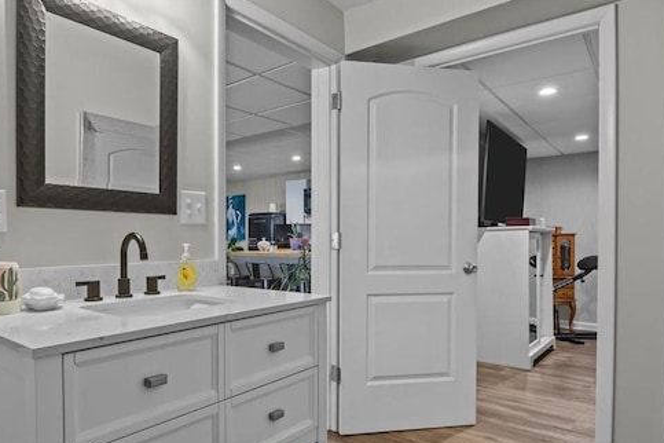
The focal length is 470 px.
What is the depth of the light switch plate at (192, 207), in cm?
183.8
